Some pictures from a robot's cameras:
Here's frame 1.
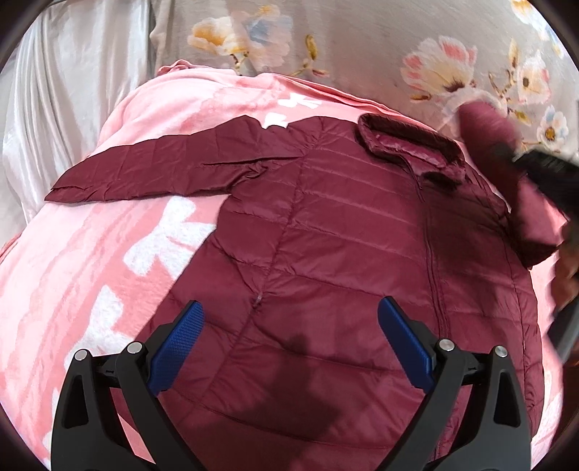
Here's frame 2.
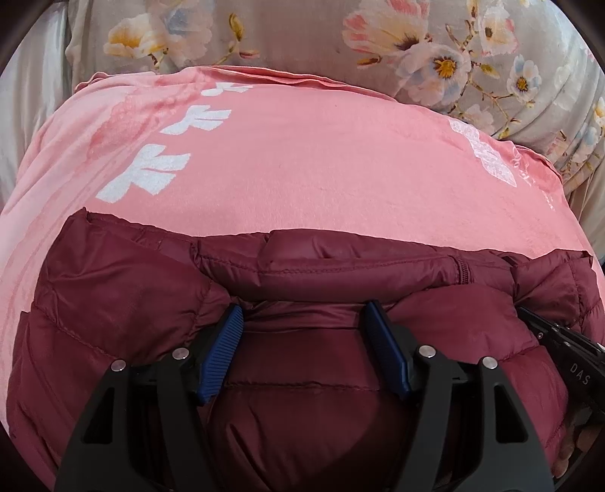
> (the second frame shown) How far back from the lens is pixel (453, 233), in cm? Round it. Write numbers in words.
Twenty centimetres
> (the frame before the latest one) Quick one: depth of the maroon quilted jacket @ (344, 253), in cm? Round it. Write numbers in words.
Twenty-one centimetres
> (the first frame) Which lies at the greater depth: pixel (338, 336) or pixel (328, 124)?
Pixel (328, 124)
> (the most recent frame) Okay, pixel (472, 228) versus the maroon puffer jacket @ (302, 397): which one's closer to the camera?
The maroon puffer jacket @ (302, 397)
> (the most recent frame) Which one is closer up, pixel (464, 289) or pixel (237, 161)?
Pixel (464, 289)
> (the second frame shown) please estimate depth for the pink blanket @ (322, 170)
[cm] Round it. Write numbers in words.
Twenty-four centimetres
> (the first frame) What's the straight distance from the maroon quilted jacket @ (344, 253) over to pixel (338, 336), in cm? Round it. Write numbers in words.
Eight centimetres
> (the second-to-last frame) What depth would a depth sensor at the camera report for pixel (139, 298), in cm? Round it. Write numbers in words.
Seventeen centimetres
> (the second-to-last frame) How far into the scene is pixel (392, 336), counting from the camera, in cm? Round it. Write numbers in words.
Nine centimetres
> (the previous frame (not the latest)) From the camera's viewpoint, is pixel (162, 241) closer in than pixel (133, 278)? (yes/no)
No
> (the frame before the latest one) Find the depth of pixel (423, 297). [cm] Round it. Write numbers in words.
Eighteen centimetres
